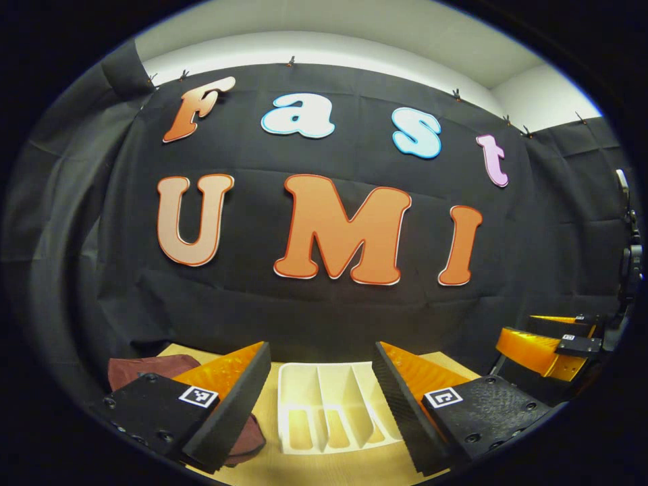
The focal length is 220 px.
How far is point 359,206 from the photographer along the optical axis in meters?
0.520

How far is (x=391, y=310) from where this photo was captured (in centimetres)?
57.8

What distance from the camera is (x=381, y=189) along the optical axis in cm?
52.5

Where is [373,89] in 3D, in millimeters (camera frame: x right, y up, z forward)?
(162, 564, 518)

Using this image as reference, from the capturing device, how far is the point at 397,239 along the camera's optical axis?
1.779 feet

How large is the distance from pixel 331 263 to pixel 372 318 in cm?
22.8

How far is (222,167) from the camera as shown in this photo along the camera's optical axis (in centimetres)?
48.3

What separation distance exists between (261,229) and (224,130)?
34.2cm

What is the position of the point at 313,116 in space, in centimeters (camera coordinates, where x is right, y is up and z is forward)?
(-2.7, 39.3, 49.8)

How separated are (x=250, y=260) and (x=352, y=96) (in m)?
0.613

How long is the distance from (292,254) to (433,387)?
1.517 feet

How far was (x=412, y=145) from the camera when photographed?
52.6cm

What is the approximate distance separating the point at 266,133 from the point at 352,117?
9.72 inches

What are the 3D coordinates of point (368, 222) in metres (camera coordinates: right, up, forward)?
(0.112, 0.058, 0.527)

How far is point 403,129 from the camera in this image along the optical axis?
52.2cm

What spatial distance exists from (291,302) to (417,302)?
1.214 feet

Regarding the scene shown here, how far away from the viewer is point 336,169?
0.512 meters

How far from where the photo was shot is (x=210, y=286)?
0.506 m
